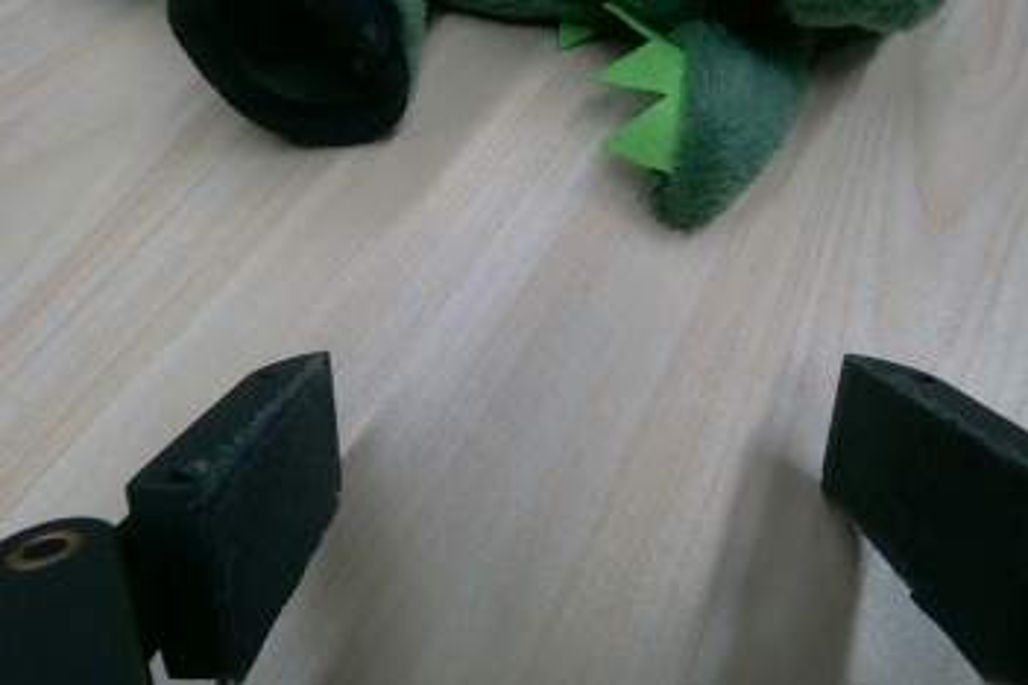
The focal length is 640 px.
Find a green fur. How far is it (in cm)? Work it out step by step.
Position in the image: (745, 83)
Edges: (721, 208), (740, 42)
Apparent span = sqrt((740 - 721)^2 + (208 - 42)^2) = 167 px
Physical span ≈ 3.2 cm
Distance from the camera = focal length * physical span / apparent span = 640 * 3.2 / 167 = 12.3 cm
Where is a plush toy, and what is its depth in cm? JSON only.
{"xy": [308, 62], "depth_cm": 13.5}
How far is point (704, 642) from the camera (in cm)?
9.3
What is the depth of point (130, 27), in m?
0.158
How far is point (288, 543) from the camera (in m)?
0.074
